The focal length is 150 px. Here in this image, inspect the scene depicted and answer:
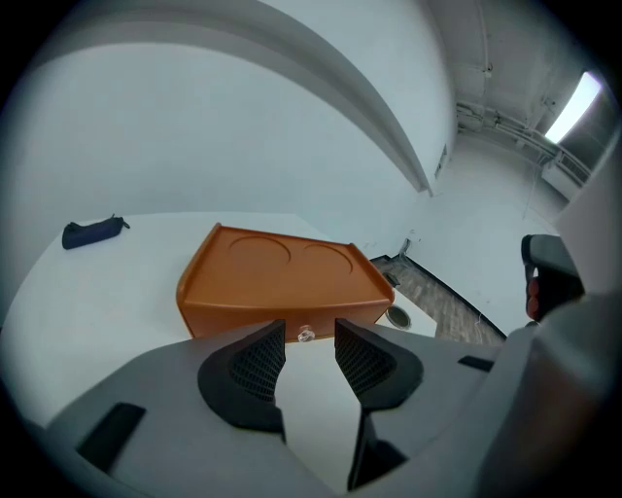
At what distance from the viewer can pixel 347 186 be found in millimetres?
998

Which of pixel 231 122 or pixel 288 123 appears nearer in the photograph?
pixel 231 122

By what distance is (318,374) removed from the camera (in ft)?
0.449

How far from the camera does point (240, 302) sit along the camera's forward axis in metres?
0.117

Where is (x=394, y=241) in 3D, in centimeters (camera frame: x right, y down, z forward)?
(149.5, -12.1, 245.2)

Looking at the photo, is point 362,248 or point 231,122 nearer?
point 231,122

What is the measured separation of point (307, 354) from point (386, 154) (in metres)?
1.460

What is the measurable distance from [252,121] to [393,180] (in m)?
1.429

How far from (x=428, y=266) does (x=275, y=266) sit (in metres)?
3.482

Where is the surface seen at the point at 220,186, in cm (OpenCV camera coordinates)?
(-37.9, -25.8, 52.5)

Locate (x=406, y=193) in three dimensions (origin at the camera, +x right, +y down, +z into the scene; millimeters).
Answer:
(1298, -756, 1729)

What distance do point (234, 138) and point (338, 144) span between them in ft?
1.900

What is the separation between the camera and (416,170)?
1482 mm

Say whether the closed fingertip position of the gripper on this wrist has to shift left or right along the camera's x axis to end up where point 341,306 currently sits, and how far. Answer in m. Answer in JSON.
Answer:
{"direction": "right", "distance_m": 0.025}

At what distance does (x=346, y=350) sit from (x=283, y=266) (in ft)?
0.394

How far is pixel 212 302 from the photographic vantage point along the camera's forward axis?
0.104 m

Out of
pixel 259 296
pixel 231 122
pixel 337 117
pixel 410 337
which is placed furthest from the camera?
pixel 337 117

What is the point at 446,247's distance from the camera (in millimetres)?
2300

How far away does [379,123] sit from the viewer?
31.49 inches

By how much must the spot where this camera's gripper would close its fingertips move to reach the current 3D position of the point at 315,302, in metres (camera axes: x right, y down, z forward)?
(-0.004, 0.003, 0.035)

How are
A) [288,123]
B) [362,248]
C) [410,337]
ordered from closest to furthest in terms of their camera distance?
[410,337] → [288,123] → [362,248]

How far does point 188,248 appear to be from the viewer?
239mm

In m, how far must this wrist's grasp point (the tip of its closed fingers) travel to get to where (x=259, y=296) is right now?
0.061

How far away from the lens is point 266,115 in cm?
46.5

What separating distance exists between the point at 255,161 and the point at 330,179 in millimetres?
486

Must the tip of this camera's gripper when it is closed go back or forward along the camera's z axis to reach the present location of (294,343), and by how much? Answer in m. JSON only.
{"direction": "forward", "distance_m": 0.054}

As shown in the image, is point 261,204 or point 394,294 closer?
point 394,294
